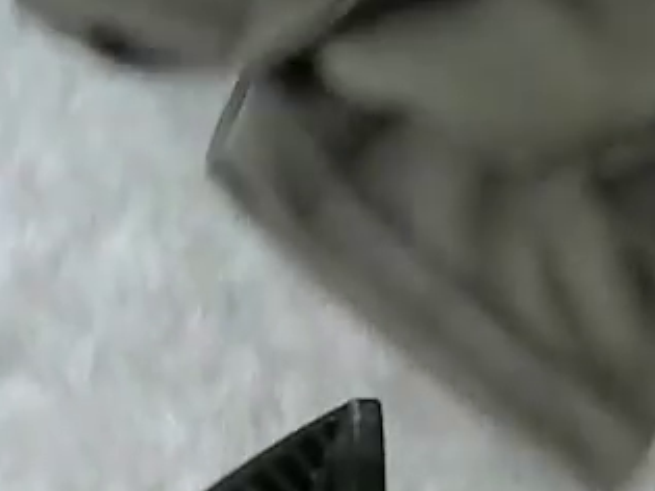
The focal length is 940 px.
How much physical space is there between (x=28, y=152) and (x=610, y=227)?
12.7 cm

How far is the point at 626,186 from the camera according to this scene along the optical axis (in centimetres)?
19.7

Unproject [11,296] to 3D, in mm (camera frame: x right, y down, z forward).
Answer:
(-69, 11, 216)

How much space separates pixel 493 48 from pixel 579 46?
0.66 inches

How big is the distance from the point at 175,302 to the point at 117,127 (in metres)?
0.040

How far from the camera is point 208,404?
0.212 m

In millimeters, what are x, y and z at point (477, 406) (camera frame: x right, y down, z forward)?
(33, 35, 205)

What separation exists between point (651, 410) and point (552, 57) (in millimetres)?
79

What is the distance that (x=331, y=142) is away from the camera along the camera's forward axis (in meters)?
0.203

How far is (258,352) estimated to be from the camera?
210 mm

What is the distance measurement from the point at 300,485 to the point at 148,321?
107 mm

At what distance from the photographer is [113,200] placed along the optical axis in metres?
0.212

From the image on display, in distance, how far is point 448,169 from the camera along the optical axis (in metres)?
0.199

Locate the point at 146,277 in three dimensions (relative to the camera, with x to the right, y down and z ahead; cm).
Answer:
(-3.9, 0.7, 21.2)

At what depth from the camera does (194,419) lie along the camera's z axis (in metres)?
0.213

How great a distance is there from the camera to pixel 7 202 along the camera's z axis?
0.215 metres

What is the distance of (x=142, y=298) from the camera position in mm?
213

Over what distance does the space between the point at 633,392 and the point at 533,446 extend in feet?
0.081
